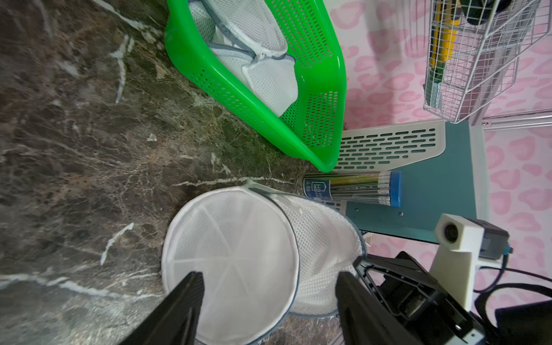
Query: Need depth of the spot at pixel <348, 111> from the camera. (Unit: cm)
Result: The depth is 69.5 centimetres.
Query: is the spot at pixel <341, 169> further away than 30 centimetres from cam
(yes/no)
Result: yes
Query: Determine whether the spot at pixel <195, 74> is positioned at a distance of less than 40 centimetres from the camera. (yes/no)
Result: yes
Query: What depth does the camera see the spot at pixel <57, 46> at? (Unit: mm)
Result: Roughly 166 millimetres.
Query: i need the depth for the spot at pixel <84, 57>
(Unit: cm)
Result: Maybe 17.8 centimetres.
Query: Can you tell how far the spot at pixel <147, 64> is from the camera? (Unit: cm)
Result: 21.8 centimetres from the camera.
